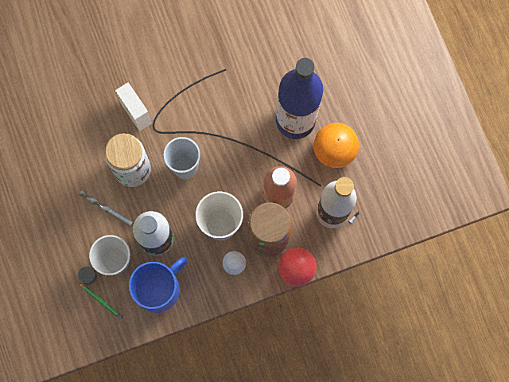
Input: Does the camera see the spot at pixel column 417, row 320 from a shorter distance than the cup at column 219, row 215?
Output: nope
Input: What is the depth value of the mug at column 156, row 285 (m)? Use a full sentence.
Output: From the viewpoint of this photo, the mug at column 156, row 285 is 1.73 metres away.
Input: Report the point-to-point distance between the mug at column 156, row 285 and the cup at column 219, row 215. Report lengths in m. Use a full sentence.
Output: The estimated distance from the cup at column 219, row 215 to the mug at column 156, row 285 is 0.17 metres.
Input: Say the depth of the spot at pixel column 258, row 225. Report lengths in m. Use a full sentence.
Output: The spot at pixel column 258, row 225 is at a depth of 1.61 metres.
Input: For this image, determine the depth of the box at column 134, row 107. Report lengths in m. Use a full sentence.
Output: In this image, the depth of the box at column 134, row 107 is roughly 1.72 metres.
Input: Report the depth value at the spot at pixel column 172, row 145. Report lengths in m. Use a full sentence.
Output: Judging by eye, the spot at pixel column 172, row 145 is 1.71 metres from the camera.
